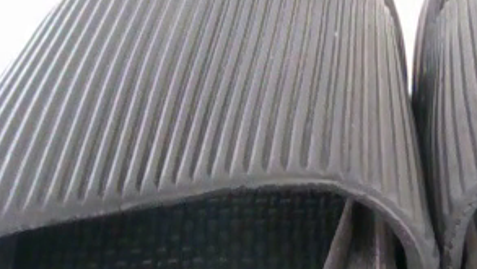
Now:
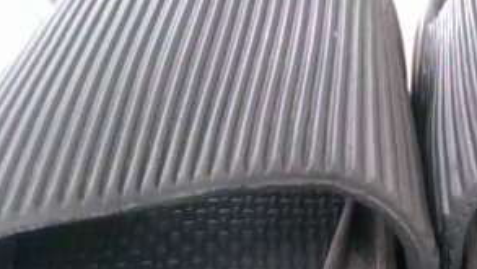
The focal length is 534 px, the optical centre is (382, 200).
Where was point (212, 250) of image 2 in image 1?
moved
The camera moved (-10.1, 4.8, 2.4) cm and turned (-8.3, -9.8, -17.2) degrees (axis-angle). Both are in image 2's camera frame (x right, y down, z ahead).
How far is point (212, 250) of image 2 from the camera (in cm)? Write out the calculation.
Match in image 1: it moved, so can't triangulate
Depth by eye ≈ 11.4 cm
